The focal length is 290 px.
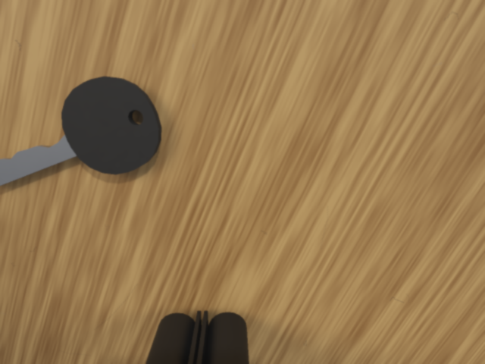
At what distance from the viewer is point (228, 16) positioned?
7.3 cm

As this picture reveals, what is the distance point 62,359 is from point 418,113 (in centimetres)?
14.2

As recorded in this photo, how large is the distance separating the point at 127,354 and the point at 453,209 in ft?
0.386

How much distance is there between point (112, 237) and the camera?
91 mm

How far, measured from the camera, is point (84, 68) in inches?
3.04

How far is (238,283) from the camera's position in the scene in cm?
9.5

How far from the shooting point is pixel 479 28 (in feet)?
0.239

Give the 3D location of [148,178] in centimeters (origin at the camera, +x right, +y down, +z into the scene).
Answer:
(-2.7, -0.1, 8.6)

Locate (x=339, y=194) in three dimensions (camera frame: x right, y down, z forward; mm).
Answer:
(29, 4, 86)

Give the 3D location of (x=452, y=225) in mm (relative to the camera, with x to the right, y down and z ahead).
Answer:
(63, 13, 88)

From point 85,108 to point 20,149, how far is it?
0.082 feet

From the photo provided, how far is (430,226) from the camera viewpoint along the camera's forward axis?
88mm

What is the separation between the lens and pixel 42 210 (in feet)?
0.292

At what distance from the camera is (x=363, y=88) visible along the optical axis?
0.077 metres

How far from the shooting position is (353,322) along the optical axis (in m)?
0.098
